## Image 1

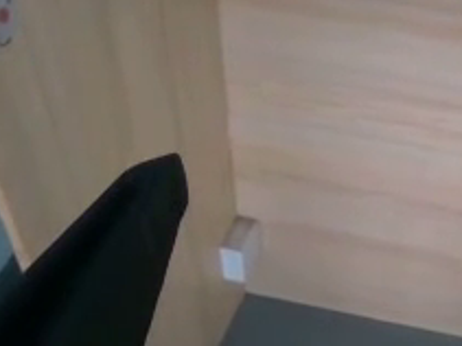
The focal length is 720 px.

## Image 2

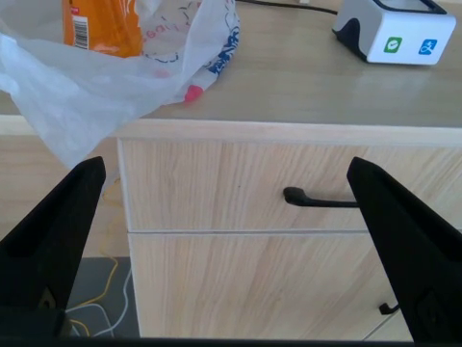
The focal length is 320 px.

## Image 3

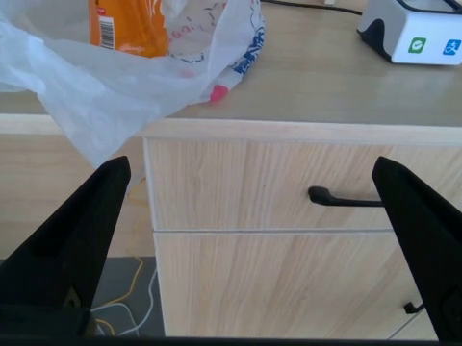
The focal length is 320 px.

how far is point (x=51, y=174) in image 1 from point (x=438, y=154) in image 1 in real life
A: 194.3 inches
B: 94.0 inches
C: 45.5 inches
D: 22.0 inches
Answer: D
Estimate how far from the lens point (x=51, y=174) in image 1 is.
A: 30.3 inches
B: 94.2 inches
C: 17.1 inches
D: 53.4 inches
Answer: A
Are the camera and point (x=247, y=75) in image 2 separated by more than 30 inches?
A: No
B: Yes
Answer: A
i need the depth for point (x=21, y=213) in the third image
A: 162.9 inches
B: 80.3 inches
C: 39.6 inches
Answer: C
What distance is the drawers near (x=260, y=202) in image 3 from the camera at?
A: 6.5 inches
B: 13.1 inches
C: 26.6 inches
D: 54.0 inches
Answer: B
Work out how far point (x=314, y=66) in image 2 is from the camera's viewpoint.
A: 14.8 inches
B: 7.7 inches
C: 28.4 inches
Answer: A
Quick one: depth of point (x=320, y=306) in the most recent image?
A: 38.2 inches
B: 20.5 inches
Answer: B
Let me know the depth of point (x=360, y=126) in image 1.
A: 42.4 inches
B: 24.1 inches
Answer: A
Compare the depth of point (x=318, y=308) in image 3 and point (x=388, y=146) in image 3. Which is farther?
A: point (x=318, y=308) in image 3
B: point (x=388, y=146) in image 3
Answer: A
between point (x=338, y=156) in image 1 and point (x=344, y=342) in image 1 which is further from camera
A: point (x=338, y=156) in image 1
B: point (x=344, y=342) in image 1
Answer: B
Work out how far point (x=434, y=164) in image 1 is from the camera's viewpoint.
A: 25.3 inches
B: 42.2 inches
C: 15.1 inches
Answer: B
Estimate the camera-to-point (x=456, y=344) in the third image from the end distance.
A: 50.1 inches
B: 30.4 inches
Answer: A
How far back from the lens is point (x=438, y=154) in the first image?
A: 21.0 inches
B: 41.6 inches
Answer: B
